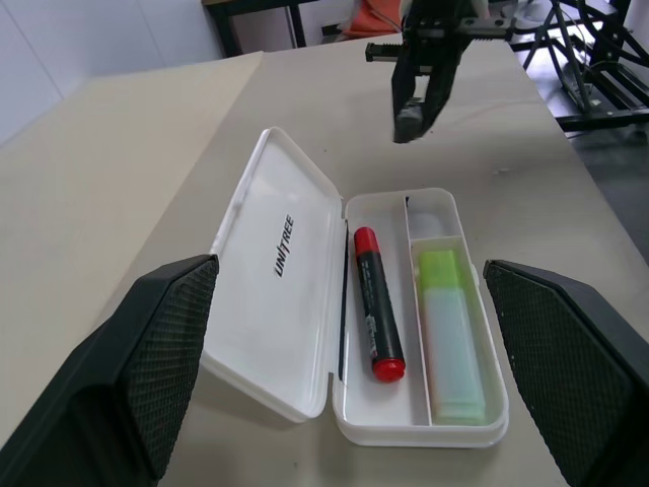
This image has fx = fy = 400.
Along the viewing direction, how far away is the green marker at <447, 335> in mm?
233 millimeters.
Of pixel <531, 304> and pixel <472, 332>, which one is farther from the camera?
Pixel <472, 332>.
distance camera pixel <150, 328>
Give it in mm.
65 millimeters.
